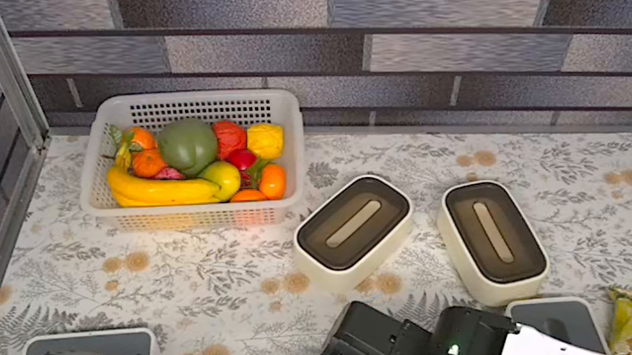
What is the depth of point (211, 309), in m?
0.999
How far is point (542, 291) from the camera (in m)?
1.008
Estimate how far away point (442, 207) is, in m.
1.042
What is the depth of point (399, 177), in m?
1.167
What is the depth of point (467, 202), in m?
1.060
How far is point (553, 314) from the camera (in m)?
0.922
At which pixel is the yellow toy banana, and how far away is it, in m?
(129, 191), 1.020 m
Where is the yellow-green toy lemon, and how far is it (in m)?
(223, 173), 1.061 m
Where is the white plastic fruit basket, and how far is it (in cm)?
(157, 158), 109.7 cm
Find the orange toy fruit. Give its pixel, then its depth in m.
(273, 180), 1.085 m
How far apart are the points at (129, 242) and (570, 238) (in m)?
0.735
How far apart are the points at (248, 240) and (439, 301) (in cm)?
32.5
